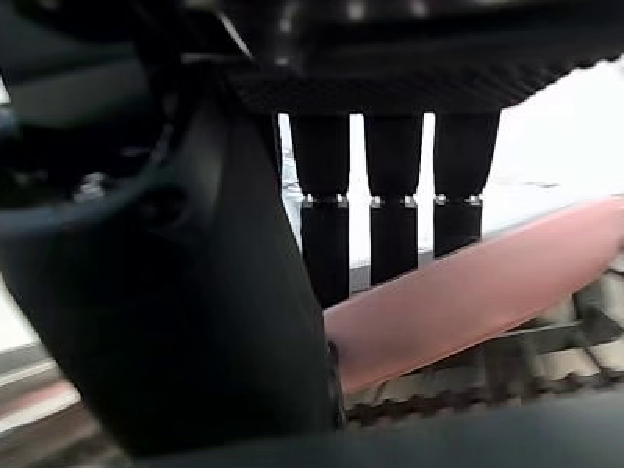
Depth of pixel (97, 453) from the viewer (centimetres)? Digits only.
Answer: 17.1
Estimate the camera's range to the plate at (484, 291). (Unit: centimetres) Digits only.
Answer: 11.7
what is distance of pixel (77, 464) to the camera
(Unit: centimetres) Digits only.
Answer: 16.5
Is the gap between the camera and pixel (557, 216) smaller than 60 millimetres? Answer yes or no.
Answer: No.
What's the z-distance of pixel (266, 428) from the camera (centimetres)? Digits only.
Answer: 6.6
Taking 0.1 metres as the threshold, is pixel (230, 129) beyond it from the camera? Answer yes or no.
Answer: No.
